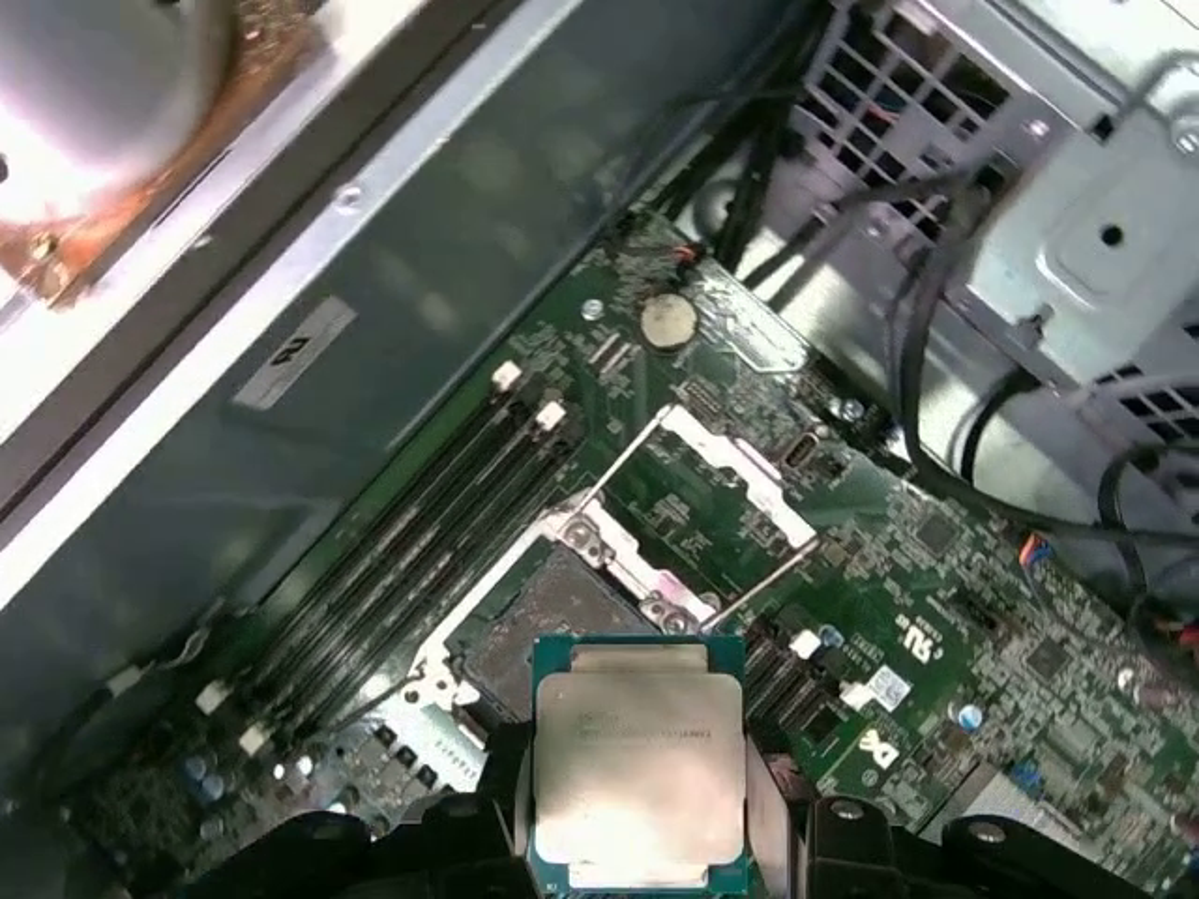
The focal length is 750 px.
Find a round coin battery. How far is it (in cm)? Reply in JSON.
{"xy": [667, 321], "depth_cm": 26.7}
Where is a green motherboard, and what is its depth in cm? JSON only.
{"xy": [937, 562], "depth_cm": 26.5}
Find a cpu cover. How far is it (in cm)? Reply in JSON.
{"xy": [742, 469], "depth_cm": 26.8}
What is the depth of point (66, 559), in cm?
12.5
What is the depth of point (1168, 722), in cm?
26.0
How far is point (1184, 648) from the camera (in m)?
0.256
